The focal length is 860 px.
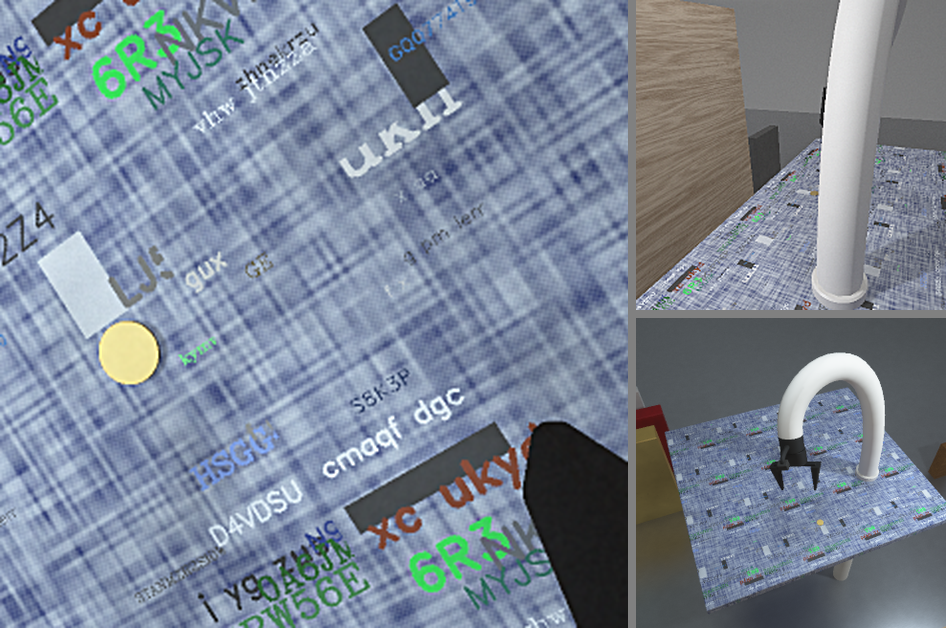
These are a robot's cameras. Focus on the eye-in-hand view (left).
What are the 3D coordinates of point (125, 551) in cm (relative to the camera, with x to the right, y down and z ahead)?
(-7.3, 9.3, 32.4)

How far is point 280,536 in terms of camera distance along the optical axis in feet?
1.03

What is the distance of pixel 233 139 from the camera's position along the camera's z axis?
306 millimetres

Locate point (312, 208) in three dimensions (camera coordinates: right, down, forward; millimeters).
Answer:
(-1, -37, 304)

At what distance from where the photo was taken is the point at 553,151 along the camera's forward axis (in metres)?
0.29

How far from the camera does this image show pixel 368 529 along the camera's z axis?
309 mm

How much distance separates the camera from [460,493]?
303 mm

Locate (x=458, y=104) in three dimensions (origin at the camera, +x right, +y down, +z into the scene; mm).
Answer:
(47, -69, 294)

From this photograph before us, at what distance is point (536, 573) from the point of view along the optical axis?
30.1cm

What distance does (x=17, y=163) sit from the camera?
0.32m

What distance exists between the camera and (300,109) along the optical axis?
302mm

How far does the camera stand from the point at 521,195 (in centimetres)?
29.3
